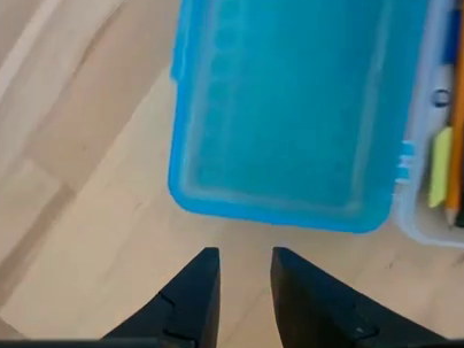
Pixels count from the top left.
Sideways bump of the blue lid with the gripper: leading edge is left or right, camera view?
right

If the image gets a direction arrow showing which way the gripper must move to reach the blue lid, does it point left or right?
right

